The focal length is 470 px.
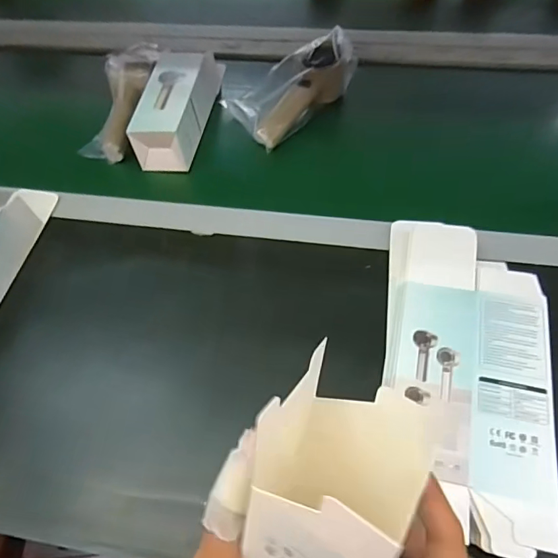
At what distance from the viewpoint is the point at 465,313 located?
0.40 m

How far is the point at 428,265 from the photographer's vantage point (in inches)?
16.92

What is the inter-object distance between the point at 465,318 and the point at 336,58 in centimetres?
36.9

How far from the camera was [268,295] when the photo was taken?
459 millimetres

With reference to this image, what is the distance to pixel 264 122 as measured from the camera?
0.57m

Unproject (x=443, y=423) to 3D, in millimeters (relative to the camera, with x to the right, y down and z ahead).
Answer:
(122, 107, 350)

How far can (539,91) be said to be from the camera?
731 mm

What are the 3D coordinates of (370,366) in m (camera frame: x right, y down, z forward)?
(0.079, 0.075, 0.406)

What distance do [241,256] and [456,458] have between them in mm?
265

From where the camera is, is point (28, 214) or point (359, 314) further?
point (28, 214)

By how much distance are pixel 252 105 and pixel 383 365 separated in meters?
0.38

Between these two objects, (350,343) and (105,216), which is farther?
(105,216)

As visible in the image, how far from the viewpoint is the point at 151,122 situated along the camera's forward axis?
53.5cm

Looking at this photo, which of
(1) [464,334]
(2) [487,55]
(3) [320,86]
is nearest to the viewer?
(1) [464,334]

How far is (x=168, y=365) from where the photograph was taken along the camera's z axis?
0.45m

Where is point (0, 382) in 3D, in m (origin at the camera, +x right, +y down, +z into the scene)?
(-0.267, 0.100, 0.452)

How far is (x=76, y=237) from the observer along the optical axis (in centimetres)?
51.3

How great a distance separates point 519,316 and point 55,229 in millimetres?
474

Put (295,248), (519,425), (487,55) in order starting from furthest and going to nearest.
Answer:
(487,55)
(295,248)
(519,425)

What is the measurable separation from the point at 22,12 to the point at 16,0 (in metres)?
0.03

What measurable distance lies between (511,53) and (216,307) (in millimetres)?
590

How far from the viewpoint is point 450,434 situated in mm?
345

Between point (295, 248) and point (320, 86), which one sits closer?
point (295, 248)
